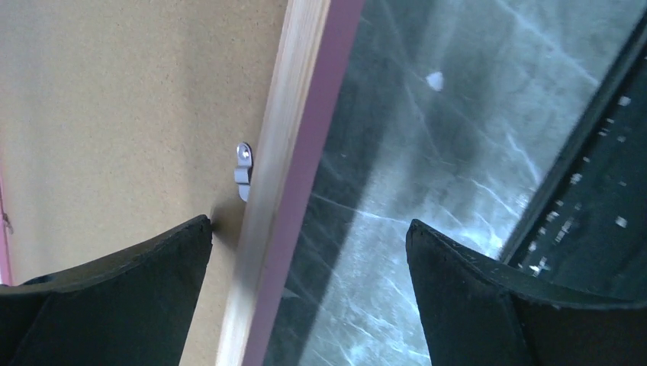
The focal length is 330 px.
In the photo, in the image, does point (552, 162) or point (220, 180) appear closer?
point (220, 180)

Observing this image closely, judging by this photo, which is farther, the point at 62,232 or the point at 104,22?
the point at 62,232

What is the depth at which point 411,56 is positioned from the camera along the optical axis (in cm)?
18.5

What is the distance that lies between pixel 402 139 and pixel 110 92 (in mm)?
165

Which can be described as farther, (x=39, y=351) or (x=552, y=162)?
(x=552, y=162)

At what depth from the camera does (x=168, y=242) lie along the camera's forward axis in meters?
0.11

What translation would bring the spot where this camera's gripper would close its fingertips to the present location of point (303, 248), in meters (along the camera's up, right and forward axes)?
(-0.028, -0.008, 0.086)

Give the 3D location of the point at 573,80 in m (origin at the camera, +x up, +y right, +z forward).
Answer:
(0.052, 0.124, 0.161)

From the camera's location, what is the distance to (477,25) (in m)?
0.17

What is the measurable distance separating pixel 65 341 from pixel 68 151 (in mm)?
196

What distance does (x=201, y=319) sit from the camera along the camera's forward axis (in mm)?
166

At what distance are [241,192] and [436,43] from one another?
133 millimetres

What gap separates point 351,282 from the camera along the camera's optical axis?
227 millimetres

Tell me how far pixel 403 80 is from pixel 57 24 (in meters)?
0.21

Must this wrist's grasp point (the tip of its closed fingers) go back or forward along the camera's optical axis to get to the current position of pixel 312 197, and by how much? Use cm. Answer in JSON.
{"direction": "forward", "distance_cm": 7.5}

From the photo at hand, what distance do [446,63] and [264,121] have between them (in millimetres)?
118

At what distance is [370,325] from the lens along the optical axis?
0.749 ft

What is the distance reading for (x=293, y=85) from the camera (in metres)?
0.11

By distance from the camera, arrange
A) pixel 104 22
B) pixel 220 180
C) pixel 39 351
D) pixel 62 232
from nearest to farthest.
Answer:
pixel 39 351, pixel 220 180, pixel 104 22, pixel 62 232

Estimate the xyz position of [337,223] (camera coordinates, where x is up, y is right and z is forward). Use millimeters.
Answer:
(-26, 10, 222)

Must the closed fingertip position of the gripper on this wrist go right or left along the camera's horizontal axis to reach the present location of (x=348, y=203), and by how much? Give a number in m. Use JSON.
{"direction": "right", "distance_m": 0.023}

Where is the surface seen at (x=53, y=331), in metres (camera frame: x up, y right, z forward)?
(-0.027, -0.050, 0.061)

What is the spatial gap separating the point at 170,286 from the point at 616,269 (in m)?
0.21

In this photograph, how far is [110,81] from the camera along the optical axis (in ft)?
0.57

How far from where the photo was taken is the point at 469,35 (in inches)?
6.81

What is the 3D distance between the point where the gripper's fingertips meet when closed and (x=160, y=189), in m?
0.08

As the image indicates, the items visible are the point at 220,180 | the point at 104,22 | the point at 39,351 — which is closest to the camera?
the point at 39,351
